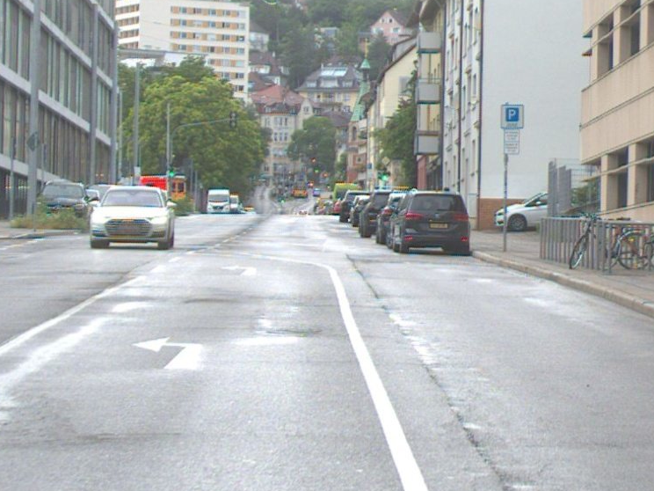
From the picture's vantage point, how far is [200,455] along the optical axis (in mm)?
16587

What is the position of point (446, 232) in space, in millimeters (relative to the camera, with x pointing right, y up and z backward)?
(3016, 312, -76229)

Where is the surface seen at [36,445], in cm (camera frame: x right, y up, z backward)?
(-164, -112, -1701)

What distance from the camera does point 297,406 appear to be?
66.3 ft

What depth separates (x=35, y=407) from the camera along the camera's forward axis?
20.1 m

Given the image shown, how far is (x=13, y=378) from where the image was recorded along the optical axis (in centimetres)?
2275

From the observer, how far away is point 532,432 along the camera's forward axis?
18595mm

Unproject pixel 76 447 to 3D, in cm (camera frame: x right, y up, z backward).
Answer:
(-141, -113, -1703)

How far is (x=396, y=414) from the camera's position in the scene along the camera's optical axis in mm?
19501

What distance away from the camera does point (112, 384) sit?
21829mm

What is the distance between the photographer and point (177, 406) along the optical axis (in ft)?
65.7

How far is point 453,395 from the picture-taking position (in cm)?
2140
